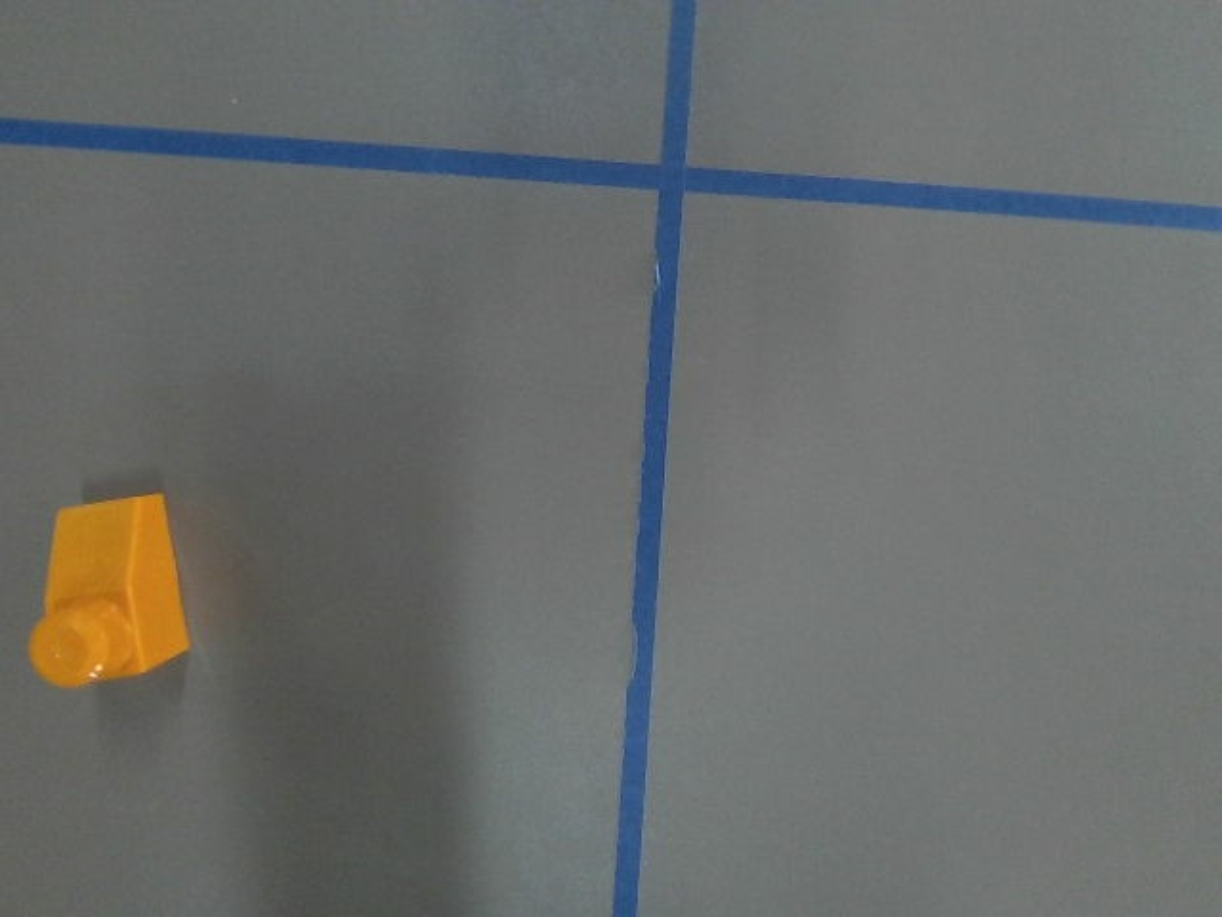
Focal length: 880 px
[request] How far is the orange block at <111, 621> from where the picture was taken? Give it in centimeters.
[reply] approximately 30.7 centimeters
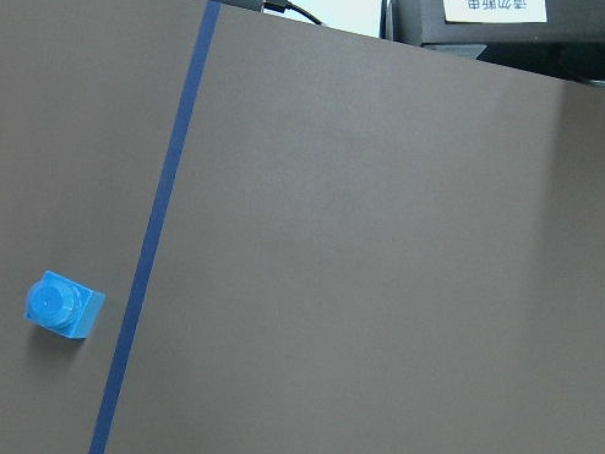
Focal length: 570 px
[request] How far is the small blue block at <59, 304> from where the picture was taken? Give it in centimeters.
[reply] approximately 31.9 centimeters
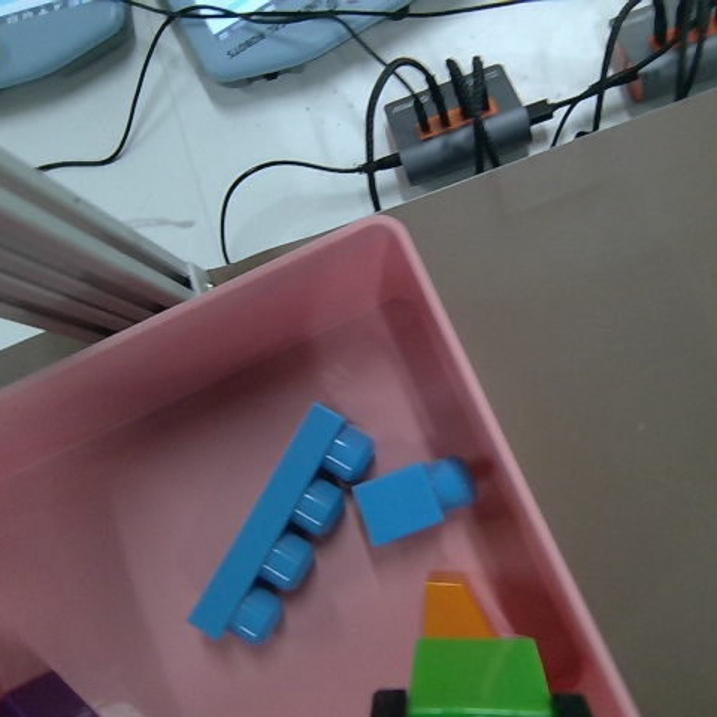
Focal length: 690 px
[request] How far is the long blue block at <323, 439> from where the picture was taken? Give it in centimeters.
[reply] approximately 35.4 centimeters
